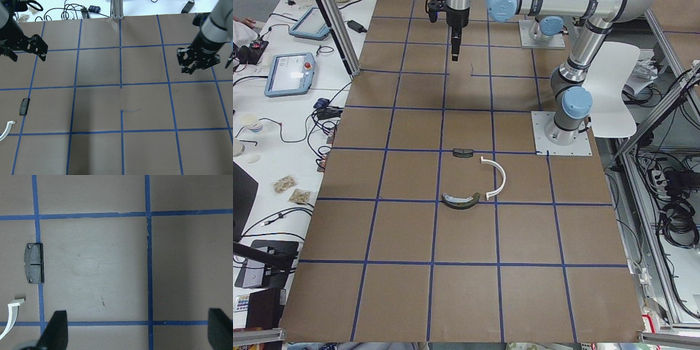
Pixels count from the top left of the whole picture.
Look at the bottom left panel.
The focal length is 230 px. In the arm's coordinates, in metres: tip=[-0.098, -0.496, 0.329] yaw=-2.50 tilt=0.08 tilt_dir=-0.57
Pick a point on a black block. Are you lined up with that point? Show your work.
Black block: pixel (34, 263)
Going straight down, the gripper lands at: (129, 252)
Offset right in the image ≈ -0.207 m
Offset up in the image ≈ -0.019 m
Image right, in the arm's axes = (cos(yaw), sin(yaw)) = (cos(-2.50), sin(-2.50)) = (-0.801, -0.598)
Image up, in the arm's axes = (-sin(yaw), cos(yaw)) = (0.598, -0.801)
Move = offset right × image right + offset up × image up = -0.207 × (-0.801, -0.598) + (-0.019) × (0.598, -0.801) = (0.154, 0.139) m
Goal = tip + move = (-0.098, -0.496) + (0.154, 0.139) = (0.056, -0.357) m
Length of the move = √(0.154² + 0.139²) = 0.207 m
Lined up (within 0.02 m)? 0.207 ≥ 0.02, so no
